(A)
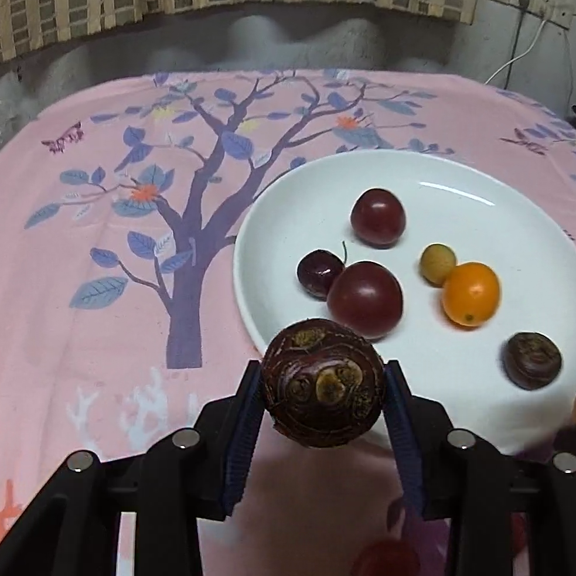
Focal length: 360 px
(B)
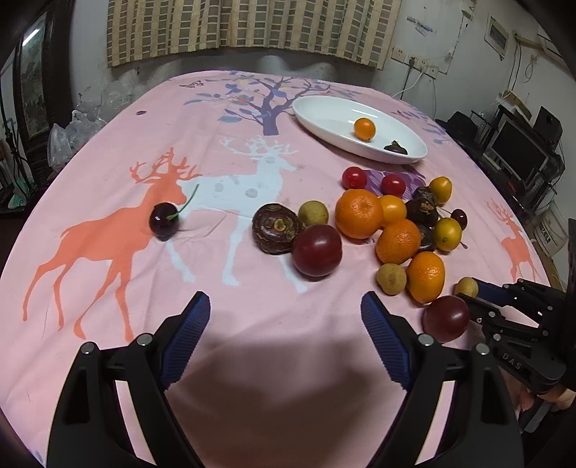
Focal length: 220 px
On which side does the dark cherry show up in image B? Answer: Left.
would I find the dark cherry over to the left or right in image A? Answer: Right.
